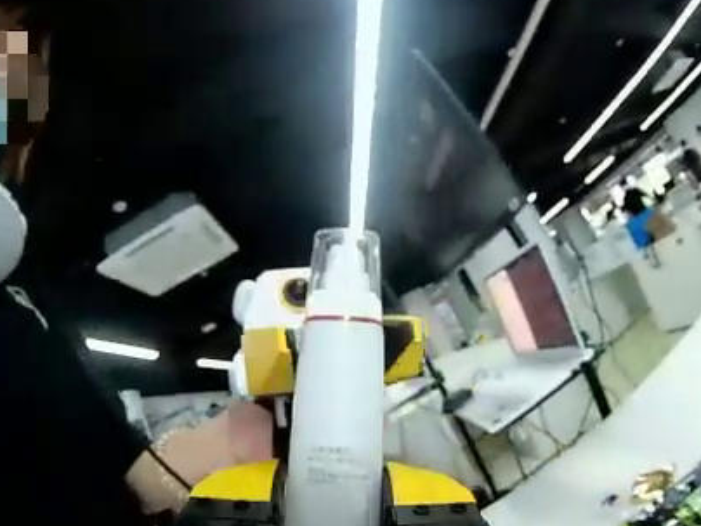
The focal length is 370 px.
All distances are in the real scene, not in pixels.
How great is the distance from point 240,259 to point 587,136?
5.556 m

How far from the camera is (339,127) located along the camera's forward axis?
2933mm

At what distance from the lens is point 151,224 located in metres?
2.442

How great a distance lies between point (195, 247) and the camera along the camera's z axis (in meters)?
2.906

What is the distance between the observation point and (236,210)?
128.91 inches

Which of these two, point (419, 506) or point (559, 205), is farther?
point (559, 205)

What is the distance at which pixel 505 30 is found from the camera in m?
2.512

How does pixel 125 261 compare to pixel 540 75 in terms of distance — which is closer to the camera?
pixel 125 261

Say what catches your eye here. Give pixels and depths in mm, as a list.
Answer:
- white pump bottle (335, 419): 97 mm

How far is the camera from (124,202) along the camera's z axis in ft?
6.875

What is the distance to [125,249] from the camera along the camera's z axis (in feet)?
7.843

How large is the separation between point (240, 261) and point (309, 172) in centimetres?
142.8

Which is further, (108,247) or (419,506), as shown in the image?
(108,247)

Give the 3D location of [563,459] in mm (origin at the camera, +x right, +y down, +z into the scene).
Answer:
(385, 338, 504)

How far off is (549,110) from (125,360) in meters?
6.923

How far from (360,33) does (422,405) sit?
6.654 ft

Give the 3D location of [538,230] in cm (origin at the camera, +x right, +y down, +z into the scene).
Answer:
(257.0, -49.1, 454.7)

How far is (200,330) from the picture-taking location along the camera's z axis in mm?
5217
